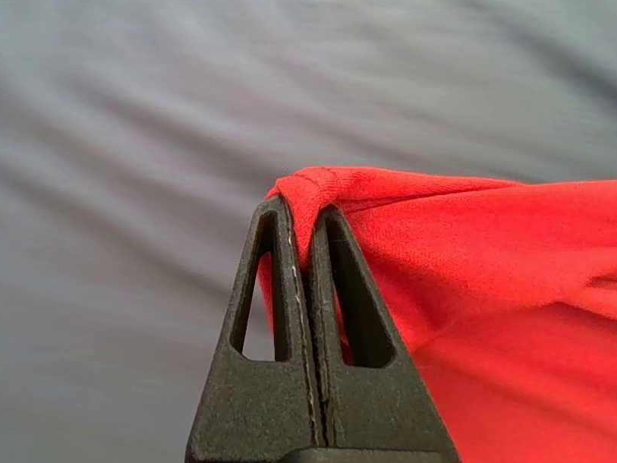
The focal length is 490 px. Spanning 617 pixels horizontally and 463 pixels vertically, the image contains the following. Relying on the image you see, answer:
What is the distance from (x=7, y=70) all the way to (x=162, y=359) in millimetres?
271

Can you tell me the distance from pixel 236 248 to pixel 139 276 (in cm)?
5.6

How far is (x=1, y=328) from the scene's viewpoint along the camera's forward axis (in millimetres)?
238

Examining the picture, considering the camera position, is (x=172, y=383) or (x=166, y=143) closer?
(x=172, y=383)

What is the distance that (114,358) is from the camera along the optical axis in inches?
9.26

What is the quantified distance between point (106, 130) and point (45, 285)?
121mm

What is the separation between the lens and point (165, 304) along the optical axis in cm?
25.4

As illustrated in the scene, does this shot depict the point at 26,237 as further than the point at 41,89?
No

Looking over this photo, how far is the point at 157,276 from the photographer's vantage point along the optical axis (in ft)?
0.86

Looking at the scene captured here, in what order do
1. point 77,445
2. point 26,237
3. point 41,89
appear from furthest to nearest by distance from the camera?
point 41,89 → point 26,237 → point 77,445

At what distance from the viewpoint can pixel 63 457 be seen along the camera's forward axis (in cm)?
20.7

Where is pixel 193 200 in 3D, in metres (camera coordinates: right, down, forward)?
(-0.070, -0.019, 0.293)

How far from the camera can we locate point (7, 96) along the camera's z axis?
13.23 inches

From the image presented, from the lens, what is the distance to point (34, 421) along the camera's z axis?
214mm

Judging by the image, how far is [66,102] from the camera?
1.100 ft

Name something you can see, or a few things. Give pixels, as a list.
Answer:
- garment (525, 266)

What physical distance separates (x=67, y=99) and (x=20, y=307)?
16.6 centimetres

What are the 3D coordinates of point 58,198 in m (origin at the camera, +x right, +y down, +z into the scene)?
(-0.154, -0.020, 0.286)
